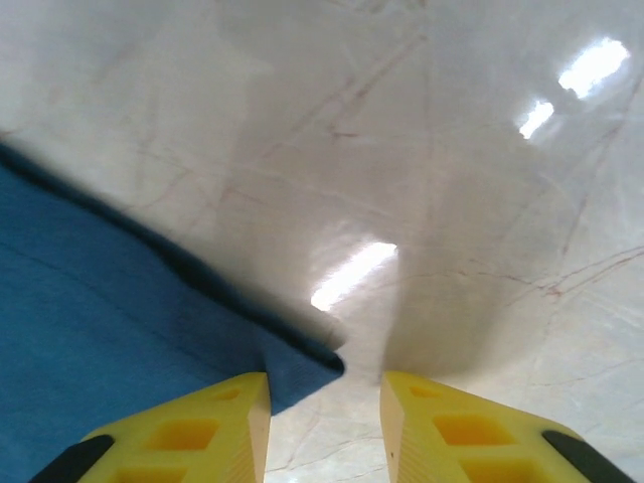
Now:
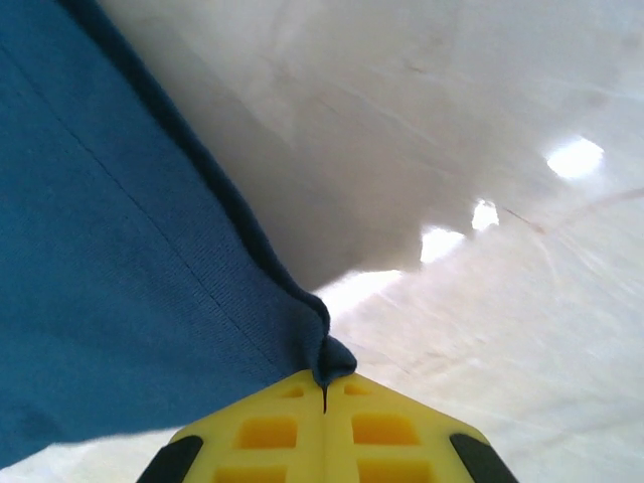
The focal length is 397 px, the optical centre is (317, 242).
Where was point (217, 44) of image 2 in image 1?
[83, 147]
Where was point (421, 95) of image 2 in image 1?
[360, 164]
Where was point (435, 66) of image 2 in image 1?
[371, 126]
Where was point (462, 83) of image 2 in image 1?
[413, 140]
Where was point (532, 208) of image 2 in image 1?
[541, 272]
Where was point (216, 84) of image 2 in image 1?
[101, 191]
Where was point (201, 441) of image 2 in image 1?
on the gripper
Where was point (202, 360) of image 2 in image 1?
hidden
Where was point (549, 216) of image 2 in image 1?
[566, 278]
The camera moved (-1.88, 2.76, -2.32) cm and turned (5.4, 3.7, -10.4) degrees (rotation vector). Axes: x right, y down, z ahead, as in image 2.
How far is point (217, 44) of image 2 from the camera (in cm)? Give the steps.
In image 1: (83, 147)
Lens distortion: small
Corrected for the turn = (83, 147) rotated by (-5.4, -3.7, 10.4) degrees = (72, 139)
Parallax in x = 72 − 217 = -145 px
Pixels from centre = 72 − 317 = -245 px
Depth = (focal length × move right − pixels from centre × move ahead) ÷ parallax = (397 × (-1.88) − (-245) × (-2.32)) ÷ (-145) = (-746.36 − 568.4) ÷ (-145) = -1314.76 ÷ (-145) = 9.1 cm
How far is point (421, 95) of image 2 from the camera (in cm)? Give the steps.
In image 1: (360, 164)
Lens distortion: small
Corrected for the turn = (360, 164) rotated by (-5.4, -3.7, 10.4) degrees = (344, 209)
Parallax in y = 209 − 95 = 114 px
Pixels from centre = 209 − 242 = -33 px
Depth = (focal length × move down − pixels from centre × move ahead) ÷ parallax = (397 × 2.76 − (-33) × (-2.32)) ÷ 114 = (1095.72 − 76.56) ÷ 114 = 1019.16 ÷ 114 = 8.9 cm
